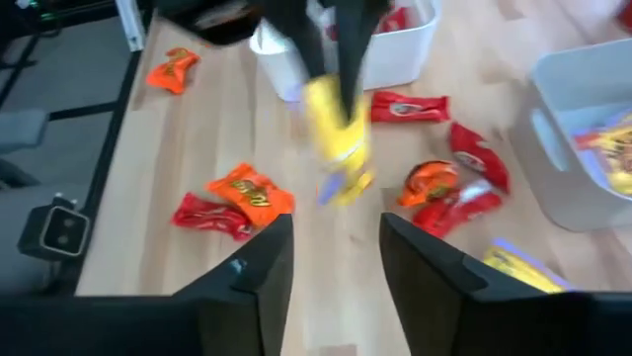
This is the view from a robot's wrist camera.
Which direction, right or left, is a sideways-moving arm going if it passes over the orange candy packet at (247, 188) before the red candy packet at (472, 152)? right
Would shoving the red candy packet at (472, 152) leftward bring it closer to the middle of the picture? yes
